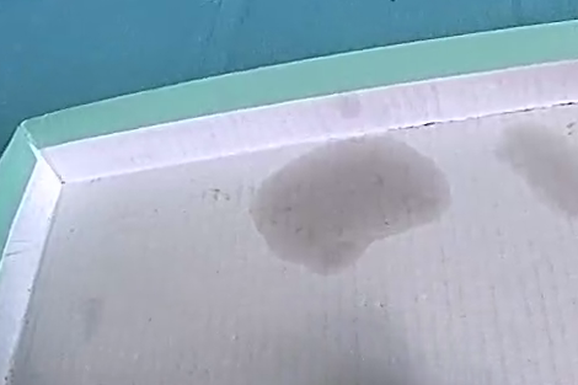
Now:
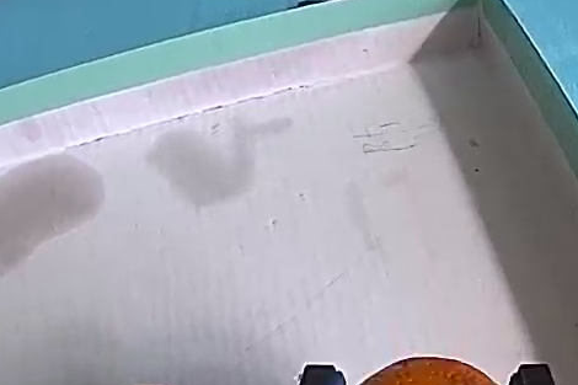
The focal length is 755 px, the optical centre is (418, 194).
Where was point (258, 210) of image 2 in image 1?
out of view
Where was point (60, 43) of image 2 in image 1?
[353, 7]
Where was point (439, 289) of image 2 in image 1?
out of view
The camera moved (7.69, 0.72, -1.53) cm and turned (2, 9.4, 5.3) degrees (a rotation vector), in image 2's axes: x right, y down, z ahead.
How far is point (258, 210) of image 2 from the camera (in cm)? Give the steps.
Match in image 1: out of view, so can't triangulate
Estimated depth ~ 22.6 cm
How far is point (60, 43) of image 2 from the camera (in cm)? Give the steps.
Match in image 1: (353, 7)
Lens distortion: too large to triangulate
Estimated depth ~ 29.8 cm
